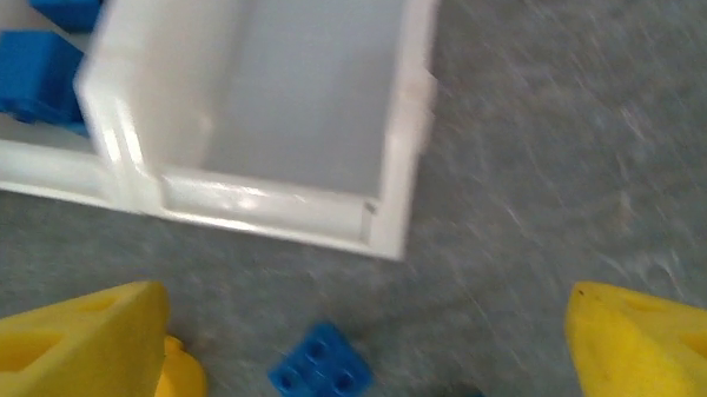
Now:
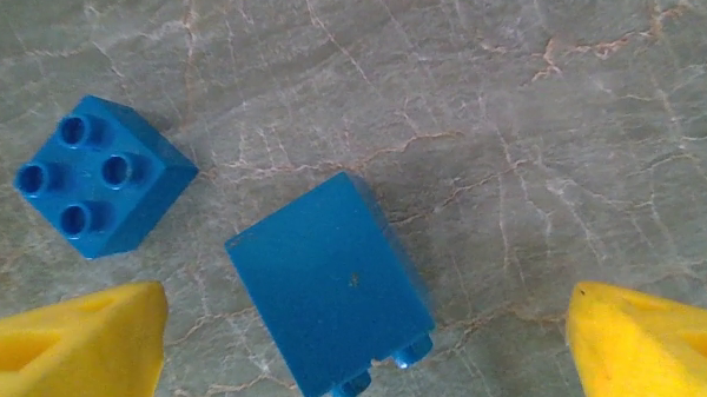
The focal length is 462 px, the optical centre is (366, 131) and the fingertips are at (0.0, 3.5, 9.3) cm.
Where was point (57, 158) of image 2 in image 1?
[303, 367]
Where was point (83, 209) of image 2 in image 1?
out of view
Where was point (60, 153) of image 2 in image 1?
[306, 364]
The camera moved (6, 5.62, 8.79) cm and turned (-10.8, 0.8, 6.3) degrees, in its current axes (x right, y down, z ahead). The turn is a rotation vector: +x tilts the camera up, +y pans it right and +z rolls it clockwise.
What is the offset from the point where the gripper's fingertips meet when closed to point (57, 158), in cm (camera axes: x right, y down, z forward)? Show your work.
In image 1: (303, 367)
Lens distortion: small
Corrected for the turn = (303, 367) rotated by (10.8, -0.8, -6.3) degrees = (321, 271)
Shift in x = 321 - 57 = 264 px
Pixels from centre = 321 - 366 = -45 px
Depth = (focal length · move right - pixels from centre · move ahead) / shift = (462 · 6 - (-45) · 8.79) / 264 = (2772 - (-395.55)) / 264 = 3167.55 / 264 = 12.0 cm
Right of the camera = (x - centre x) · depth / focal length = (57 - 366) · 12.0 / 462 = -8.0 cm
Down from the camera = (y - centre y) · depth / focal length = (158 - 131) · 12.0 / 462 = 0.7 cm
From the fingertips = (right, down, depth) - fingertips = (-8.0, 0.7, 12.0) - (0.0, 3.5, 9.3) = (-8.0, -2.8, 2.7) cm
Would closing now pinch that exact spot? no
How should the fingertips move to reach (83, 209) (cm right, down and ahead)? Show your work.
In image 1: out of view, so can't triangulate
Depth by eye ≈ 11.3 cm
Right of the camera = (x - centre x) · depth / focal length = (83 - 366) · 11.3 / 462 = -6.9 cm
Down from the camera = (y - centre y) · depth / focal length = (209 - 131) · 11.3 / 462 = 1.9 cm
From the fingertips = (right, down, depth) - fingertips = (-6.9, 1.9, 11.3) - (0.0, 3.5, 9.3) = (-6.9, -1.6, 2.0) cm
Would closing now pinch that exact spot? no
